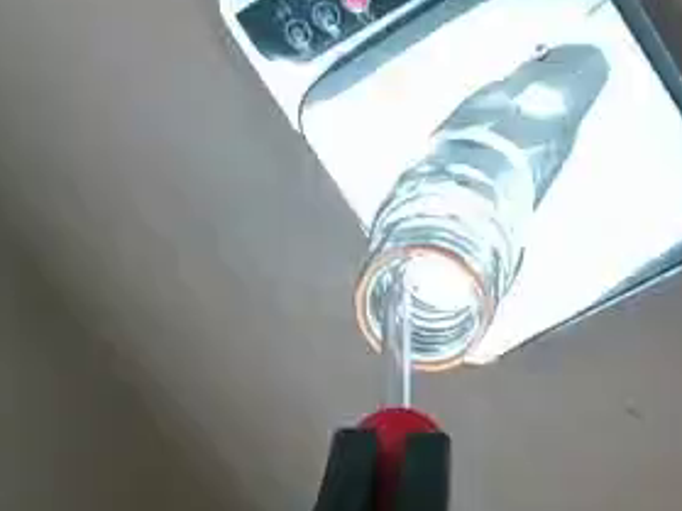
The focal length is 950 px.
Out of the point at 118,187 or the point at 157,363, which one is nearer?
the point at 118,187

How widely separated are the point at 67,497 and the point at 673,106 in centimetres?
37.9

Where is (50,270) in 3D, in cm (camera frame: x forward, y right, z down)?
(48.2, -14.0, 0.5)

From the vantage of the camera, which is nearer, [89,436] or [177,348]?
[177,348]

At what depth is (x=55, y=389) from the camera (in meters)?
0.511

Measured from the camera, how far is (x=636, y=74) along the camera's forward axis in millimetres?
344

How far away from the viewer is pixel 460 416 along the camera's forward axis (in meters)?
0.462

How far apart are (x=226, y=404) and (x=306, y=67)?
0.185 m

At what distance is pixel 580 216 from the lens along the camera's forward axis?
1.226 feet

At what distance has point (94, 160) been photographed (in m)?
0.452

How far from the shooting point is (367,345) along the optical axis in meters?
0.458

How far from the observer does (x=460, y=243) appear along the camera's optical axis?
0.851ft

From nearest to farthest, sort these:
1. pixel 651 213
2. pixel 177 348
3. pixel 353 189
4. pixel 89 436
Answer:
pixel 651 213 → pixel 353 189 → pixel 177 348 → pixel 89 436

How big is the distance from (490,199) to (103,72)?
8.38 inches

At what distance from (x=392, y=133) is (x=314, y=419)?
0.553ft

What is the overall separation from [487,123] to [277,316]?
0.503ft

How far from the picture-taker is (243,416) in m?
0.491

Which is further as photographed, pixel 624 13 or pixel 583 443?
pixel 583 443

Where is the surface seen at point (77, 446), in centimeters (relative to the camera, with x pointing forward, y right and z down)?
(52.3, -13.5, 9.7)

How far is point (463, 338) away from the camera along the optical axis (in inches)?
9.95

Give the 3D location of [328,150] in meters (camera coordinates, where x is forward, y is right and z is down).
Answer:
(0.388, -0.004, -0.044)

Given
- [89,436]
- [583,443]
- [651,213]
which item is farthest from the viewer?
[89,436]

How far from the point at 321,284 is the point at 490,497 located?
0.137 m
